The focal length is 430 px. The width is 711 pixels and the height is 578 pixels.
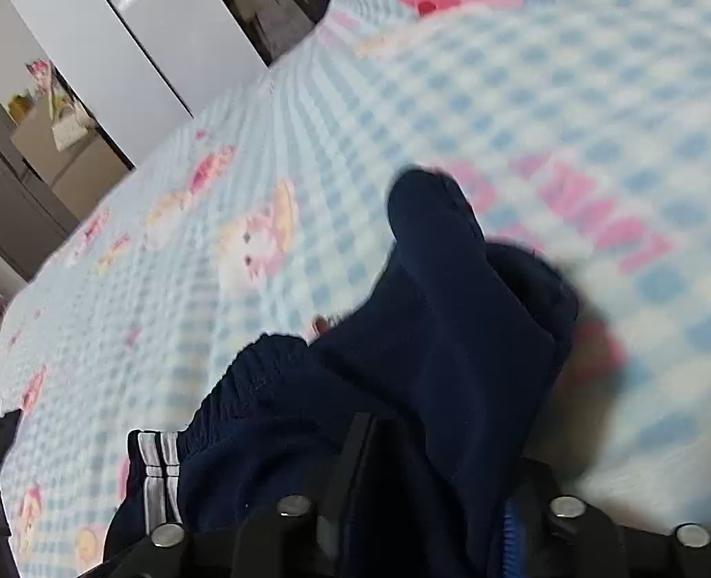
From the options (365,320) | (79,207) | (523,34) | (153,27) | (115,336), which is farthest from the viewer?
(79,207)

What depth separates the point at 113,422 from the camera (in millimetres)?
371

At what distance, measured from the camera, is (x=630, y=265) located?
117 millimetres

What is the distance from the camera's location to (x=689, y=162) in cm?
12.4

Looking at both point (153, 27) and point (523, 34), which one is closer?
point (523, 34)

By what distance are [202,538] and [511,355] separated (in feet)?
0.272

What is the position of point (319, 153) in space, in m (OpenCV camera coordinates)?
(-0.036, -0.126, 0.386)

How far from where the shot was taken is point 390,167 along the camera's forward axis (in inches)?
11.20

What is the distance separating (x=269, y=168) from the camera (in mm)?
493

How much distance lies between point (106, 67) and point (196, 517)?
6.838 ft

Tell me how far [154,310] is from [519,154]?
42.8cm

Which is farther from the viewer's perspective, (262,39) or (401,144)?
(262,39)

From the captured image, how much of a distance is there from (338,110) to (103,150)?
1.977 metres

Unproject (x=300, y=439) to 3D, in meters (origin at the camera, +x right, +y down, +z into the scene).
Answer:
(-0.018, 0.047, 0.129)

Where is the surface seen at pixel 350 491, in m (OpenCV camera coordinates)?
(-0.002, 0.042, 0.081)

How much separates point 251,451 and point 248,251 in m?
0.297

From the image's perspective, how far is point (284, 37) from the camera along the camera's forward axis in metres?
1.640

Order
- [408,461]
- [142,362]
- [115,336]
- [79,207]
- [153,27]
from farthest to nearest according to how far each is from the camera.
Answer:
[79,207] > [153,27] > [115,336] > [142,362] > [408,461]

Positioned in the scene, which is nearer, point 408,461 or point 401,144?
point 408,461

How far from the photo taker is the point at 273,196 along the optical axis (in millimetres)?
433

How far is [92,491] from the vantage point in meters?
0.318

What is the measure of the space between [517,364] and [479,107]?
0.205 m

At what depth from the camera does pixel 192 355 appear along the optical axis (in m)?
0.352
